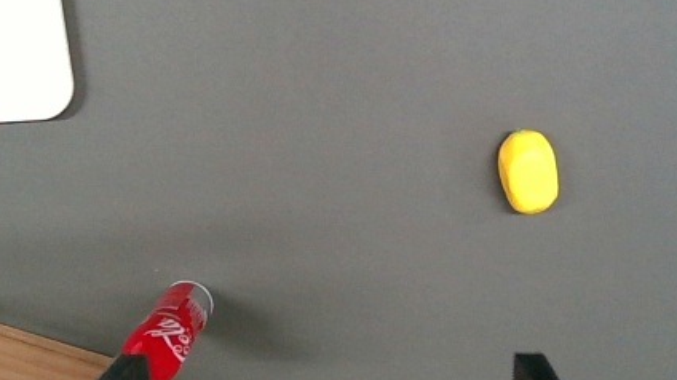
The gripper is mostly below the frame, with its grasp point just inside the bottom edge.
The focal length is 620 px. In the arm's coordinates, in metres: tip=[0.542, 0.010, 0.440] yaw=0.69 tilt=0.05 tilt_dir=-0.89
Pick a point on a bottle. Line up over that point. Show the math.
Bottle: pixel (166, 337)
Spot straight below the gripper: (355, 123)
Gap right in the picture ≈ -0.169 m
Gap up in the picture ≈ -0.173 m
Picture right, in the arm's axes = (cos(yaw), sin(yaw)) = (cos(0.69), sin(0.69)) = (0.771, 0.637)
Picture up, in the arm's axes = (-sin(yaw), cos(yaw)) = (-0.637, 0.771)
Move = gap right × picture right + gap up × picture up = -0.169 × (0.771, 0.637) + (-0.173) × (-0.637, 0.771) = (-0.020, -0.241) m
Target = tip + move = (0.542, 0.010) + (-0.020, -0.241) = (0.522, -0.231) m
Length of the move = √((-0.020)² + (-0.241)²) = 0.242 m
Lined up to begin with (within 0.02 m)? 0.242 ≥ 0.02, so no
